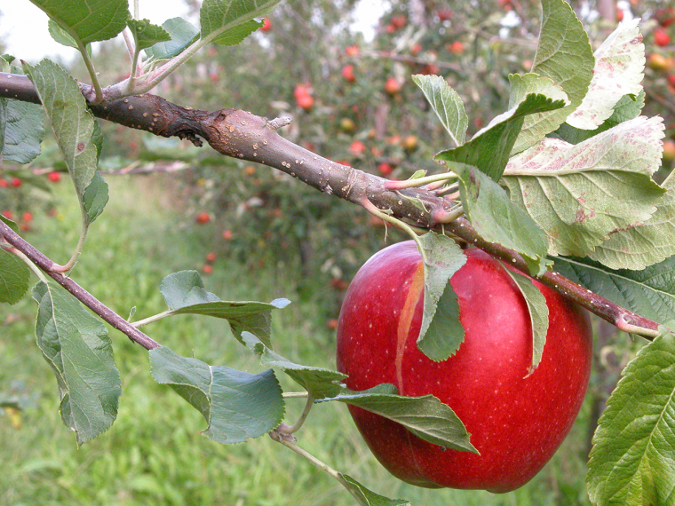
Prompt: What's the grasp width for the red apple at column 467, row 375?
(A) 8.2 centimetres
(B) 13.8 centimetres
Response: A

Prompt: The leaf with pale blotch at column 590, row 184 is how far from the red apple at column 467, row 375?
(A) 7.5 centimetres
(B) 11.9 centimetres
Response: A

